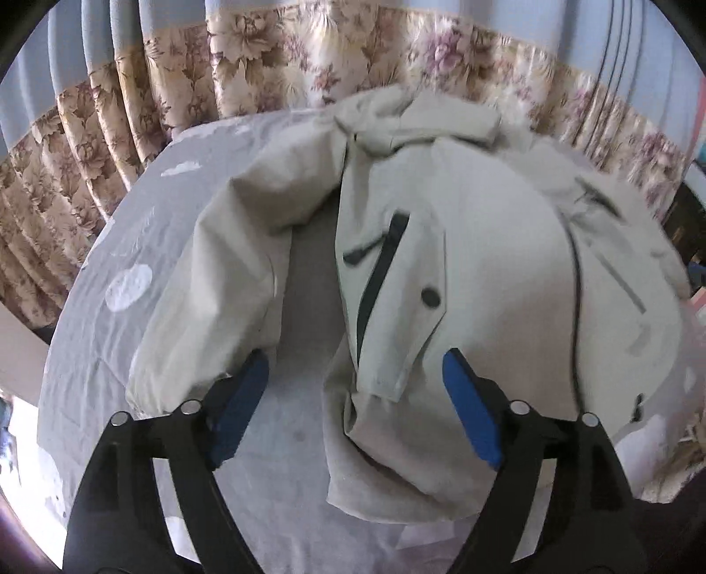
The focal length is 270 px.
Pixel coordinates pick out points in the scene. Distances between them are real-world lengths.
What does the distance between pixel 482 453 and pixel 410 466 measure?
6.9cm

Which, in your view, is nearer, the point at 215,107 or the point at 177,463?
the point at 177,463

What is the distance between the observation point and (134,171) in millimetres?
477

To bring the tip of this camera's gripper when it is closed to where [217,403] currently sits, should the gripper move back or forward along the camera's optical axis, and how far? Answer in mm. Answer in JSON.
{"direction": "back", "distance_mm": 59}

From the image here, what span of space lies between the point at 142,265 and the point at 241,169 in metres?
0.176

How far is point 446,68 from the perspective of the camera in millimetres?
433

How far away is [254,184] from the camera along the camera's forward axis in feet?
0.646

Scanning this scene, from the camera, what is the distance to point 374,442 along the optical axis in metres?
0.121

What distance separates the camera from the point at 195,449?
5.2 centimetres

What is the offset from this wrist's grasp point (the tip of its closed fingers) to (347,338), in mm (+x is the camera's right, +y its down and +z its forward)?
(-3, 1, 45)

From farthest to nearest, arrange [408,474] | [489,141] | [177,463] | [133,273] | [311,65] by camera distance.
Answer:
[311,65], [489,141], [133,273], [408,474], [177,463]

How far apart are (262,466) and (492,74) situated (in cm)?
83.1

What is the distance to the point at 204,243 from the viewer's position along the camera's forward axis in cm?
16.3

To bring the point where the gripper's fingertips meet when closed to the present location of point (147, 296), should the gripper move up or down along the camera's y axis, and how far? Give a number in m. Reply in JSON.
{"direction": "up", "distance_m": 0.023}

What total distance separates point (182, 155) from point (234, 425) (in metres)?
0.464

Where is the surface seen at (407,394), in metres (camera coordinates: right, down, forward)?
(0.031, 0.063, 0.143)

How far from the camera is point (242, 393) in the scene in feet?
0.273

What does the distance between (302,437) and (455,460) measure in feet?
0.289

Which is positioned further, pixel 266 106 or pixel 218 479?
pixel 266 106

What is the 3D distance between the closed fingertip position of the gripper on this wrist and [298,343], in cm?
6.0

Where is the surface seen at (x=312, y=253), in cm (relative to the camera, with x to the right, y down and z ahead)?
(-3.4, -2.5, 22.7)

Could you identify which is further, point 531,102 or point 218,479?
point 531,102

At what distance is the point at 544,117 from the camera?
1.873ft

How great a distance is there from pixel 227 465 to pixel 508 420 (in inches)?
6.05

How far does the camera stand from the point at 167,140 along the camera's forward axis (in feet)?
1.545

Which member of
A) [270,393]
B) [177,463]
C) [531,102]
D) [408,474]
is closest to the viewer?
[177,463]

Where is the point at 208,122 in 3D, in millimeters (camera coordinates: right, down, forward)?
(-360, -401, 525)
